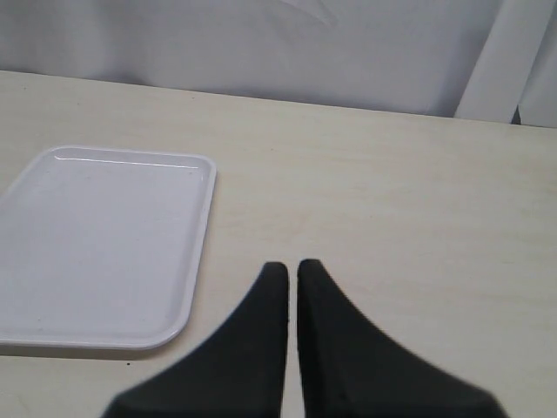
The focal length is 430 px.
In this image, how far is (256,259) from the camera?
39.7cm

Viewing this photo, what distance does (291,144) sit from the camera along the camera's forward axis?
583 millimetres

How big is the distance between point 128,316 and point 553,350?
339mm

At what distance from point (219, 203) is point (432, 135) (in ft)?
1.192

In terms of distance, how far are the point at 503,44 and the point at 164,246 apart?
1.724ft

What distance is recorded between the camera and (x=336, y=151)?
0.581m

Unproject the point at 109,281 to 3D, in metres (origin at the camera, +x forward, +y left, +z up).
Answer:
(0.365, 0.142, -0.075)

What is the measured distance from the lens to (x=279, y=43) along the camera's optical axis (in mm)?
641

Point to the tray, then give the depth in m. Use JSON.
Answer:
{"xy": [105, 245], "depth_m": 0.398}

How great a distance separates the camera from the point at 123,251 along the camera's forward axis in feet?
1.293

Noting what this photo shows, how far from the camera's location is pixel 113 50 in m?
0.666

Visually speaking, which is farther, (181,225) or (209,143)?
(209,143)

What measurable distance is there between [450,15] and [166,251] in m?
0.494

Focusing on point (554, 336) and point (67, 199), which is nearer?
point (554, 336)

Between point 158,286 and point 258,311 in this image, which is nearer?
point 258,311

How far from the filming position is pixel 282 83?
26.82 inches

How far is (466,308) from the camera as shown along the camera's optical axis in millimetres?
372

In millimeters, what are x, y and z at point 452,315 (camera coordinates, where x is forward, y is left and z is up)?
(364, -147, -103)
